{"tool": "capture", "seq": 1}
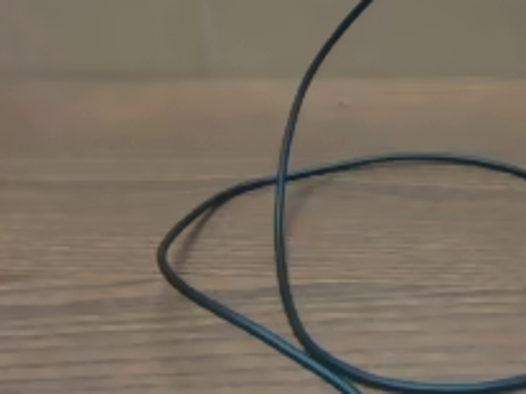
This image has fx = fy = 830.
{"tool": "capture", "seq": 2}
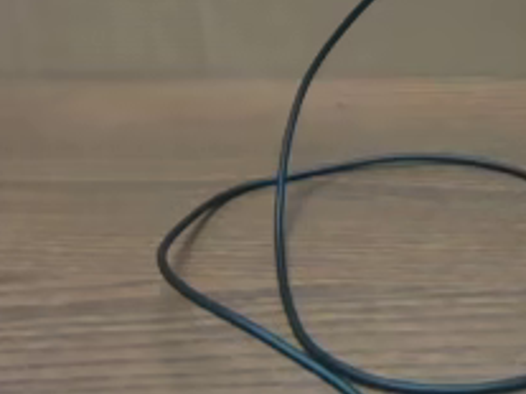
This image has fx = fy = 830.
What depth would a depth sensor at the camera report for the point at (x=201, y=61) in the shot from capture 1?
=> About 661 mm.
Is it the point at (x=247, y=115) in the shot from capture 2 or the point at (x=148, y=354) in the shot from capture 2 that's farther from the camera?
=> The point at (x=247, y=115) in the shot from capture 2.
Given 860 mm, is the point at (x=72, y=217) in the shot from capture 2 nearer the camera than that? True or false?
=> True.
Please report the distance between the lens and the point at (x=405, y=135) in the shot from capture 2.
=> About 546 mm.
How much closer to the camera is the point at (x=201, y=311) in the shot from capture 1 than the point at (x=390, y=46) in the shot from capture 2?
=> 212 mm.
